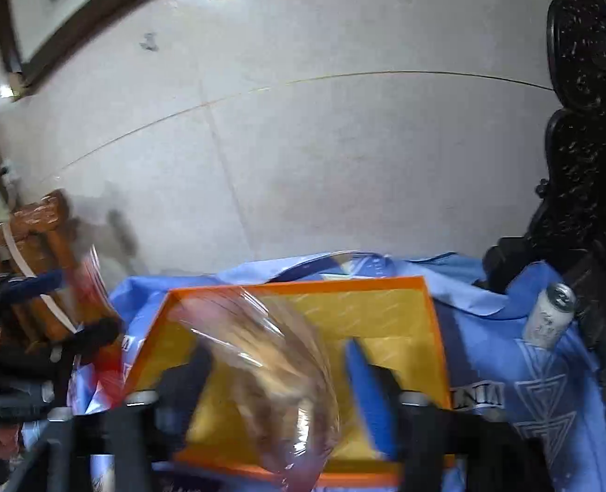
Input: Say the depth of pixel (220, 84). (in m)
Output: 0.339 m
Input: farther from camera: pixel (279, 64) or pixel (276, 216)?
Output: Pixel (276, 216)
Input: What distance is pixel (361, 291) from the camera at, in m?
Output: 0.339 m
